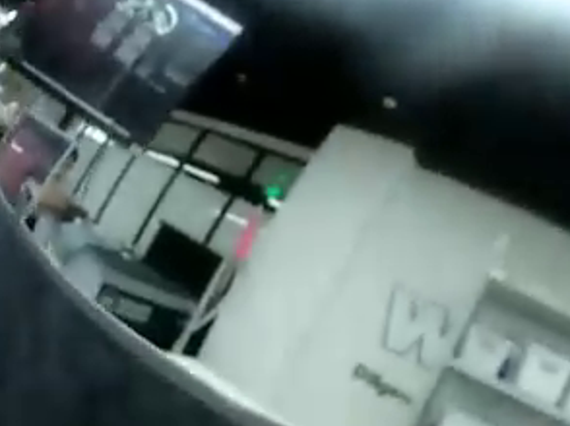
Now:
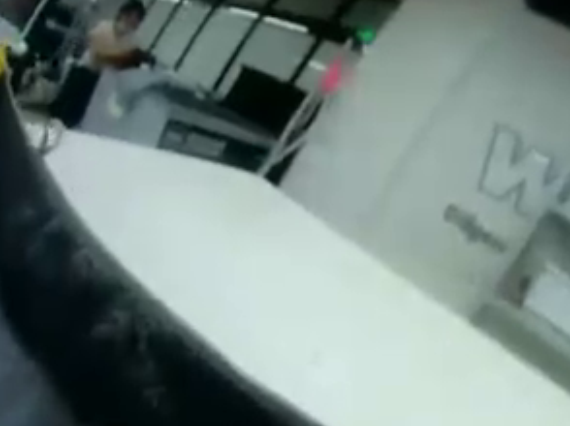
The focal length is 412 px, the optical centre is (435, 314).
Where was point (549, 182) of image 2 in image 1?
[445, 335]
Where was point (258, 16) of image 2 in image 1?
[178, 164]
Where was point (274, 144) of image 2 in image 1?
[194, 310]
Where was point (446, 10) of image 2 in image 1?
[347, 171]
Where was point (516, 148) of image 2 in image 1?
[414, 305]
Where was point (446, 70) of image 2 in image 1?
[347, 236]
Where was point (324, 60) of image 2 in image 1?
[240, 215]
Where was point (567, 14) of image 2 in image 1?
[453, 170]
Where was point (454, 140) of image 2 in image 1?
[357, 302]
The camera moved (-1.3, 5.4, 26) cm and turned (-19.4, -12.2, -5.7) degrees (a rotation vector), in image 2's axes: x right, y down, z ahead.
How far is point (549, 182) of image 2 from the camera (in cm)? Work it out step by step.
In image 1: (445, 335)
Lens distortion: too large to triangulate
Estimated depth ≈ 246.1 cm
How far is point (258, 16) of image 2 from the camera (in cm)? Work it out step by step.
In image 1: (178, 164)
Lens distortion: too large to triangulate
Estimated depth ≈ 338.9 cm
